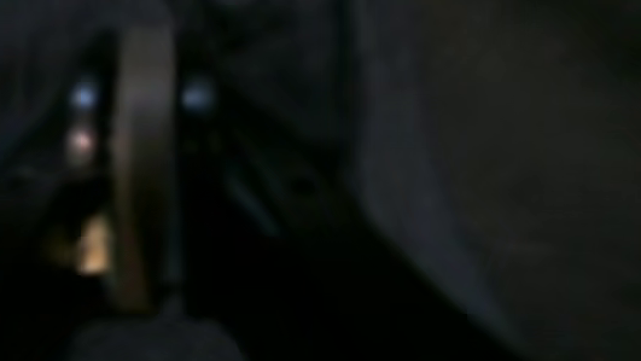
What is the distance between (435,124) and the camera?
0.191 m

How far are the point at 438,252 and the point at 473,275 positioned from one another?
0.012 m

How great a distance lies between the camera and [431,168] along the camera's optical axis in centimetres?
19.3

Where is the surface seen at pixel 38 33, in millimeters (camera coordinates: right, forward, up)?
(-73, 160, 38)

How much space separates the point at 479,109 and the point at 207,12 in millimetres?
78

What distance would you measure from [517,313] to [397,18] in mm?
89

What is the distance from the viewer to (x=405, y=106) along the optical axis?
0.188 meters

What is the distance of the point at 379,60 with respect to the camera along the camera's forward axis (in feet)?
0.601

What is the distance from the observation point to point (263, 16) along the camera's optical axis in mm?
171

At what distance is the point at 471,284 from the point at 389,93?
0.059 metres

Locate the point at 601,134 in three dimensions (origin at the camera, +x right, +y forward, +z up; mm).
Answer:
(73, 200, 13)

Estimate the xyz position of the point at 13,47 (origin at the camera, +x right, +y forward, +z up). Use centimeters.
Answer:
(-8.0, 16.0, 3.5)

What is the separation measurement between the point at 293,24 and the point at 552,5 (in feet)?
0.225

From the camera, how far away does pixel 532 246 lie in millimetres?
203

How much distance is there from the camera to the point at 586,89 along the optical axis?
0.197m

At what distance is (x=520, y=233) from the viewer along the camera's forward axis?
0.661ft

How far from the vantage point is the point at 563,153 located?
0.199m
